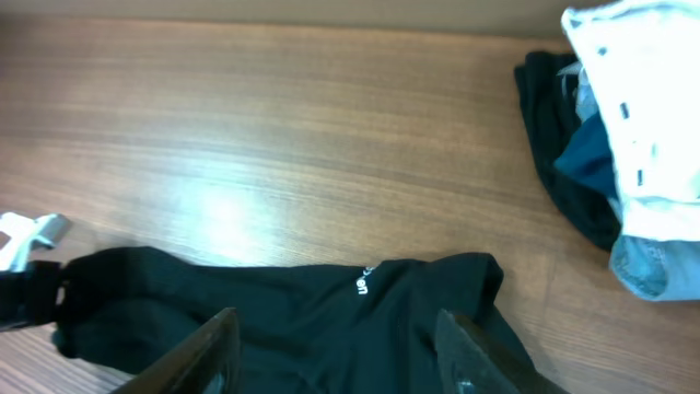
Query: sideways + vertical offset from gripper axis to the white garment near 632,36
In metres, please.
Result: 0.243 m to the right / 0.070 m up
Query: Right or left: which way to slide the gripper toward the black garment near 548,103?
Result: right
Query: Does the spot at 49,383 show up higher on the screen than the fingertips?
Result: no
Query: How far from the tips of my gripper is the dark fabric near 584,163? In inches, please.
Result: approx. 12.9 in
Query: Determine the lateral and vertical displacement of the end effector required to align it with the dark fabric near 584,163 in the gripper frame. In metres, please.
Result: 0.220 m to the right / 0.037 m down
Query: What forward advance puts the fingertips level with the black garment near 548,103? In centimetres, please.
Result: approx. 34.9 cm
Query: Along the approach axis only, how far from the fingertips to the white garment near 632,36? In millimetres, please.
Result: approx. 261 mm
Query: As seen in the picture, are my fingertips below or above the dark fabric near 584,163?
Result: below
